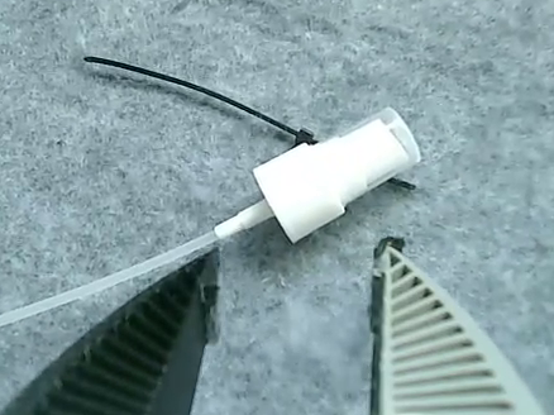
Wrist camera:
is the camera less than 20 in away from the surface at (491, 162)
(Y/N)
Y
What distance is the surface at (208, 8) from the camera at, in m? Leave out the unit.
0.182
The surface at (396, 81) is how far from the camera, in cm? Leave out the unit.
17.1
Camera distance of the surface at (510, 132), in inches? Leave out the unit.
6.5
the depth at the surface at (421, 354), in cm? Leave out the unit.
9.8
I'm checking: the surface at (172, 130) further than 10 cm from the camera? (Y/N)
Y
